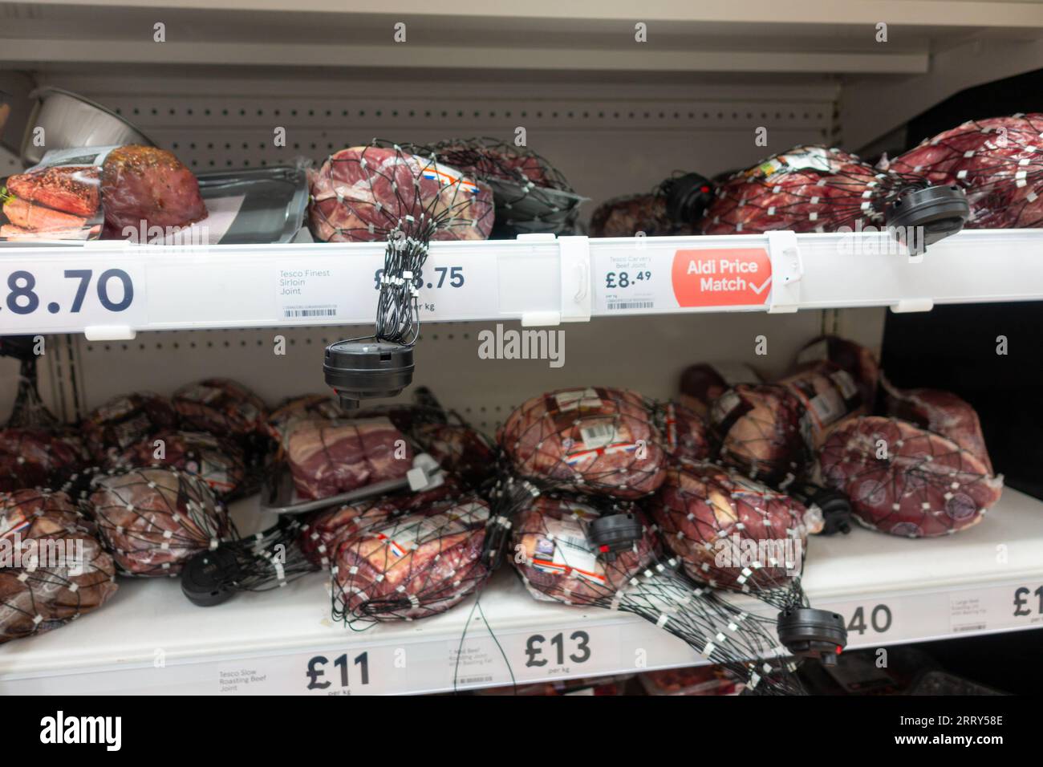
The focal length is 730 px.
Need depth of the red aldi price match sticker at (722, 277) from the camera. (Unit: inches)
19.7
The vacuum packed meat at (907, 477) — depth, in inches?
26.2
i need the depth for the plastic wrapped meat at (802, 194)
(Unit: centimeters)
56.4
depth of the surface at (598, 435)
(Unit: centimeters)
59.9
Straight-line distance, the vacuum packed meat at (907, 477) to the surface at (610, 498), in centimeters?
27.6
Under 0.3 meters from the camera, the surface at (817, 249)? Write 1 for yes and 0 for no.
0
